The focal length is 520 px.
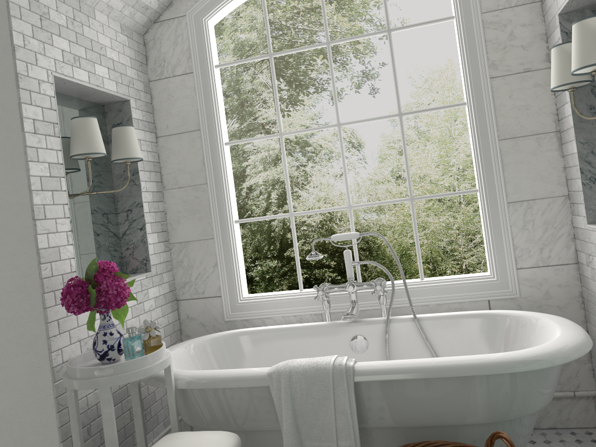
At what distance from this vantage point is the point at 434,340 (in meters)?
2.80

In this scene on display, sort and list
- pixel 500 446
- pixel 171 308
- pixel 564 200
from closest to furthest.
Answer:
pixel 500 446
pixel 564 200
pixel 171 308

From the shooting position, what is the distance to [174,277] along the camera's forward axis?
349 cm

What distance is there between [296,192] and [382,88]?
216cm

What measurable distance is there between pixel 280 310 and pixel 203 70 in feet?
5.43

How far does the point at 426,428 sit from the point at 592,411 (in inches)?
53.9

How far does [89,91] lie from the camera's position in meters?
2.93

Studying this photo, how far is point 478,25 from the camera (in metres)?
3.00

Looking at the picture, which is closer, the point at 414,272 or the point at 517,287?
the point at 517,287

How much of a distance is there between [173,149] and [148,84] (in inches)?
19.1

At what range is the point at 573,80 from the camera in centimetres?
241

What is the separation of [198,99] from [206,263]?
109 centimetres

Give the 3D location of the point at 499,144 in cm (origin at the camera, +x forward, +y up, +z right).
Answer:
(298, 33, 116)

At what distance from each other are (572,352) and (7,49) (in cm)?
274

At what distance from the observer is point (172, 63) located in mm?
3470

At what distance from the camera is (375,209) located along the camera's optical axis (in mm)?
8226

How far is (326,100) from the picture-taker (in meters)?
8.39

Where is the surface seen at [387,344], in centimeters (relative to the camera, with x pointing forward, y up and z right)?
(283, -78, 49)

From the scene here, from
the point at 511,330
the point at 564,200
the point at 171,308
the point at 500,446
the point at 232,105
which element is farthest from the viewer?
the point at 232,105

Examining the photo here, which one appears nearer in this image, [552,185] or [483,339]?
[483,339]

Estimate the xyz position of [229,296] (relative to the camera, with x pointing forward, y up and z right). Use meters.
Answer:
(3.39, -0.62, -0.45)

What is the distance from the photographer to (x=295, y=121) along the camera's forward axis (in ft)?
28.0

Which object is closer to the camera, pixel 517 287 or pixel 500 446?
pixel 500 446
